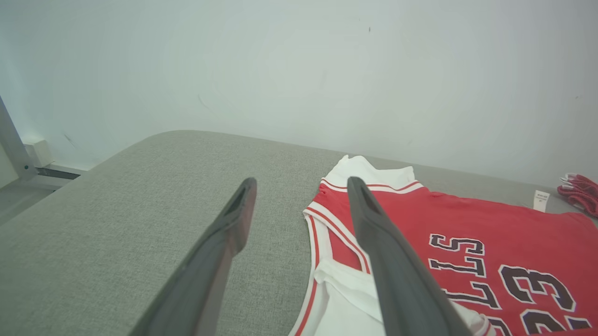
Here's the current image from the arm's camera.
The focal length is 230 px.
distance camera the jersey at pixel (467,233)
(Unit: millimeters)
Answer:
Roughly 281mm
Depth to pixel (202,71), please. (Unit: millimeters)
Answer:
Roughly 577mm
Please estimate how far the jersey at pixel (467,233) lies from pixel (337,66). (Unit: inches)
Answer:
Roughly 17.9in
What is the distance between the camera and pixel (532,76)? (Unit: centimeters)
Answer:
Roughly 52.6cm
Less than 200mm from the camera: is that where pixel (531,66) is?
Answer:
Nope
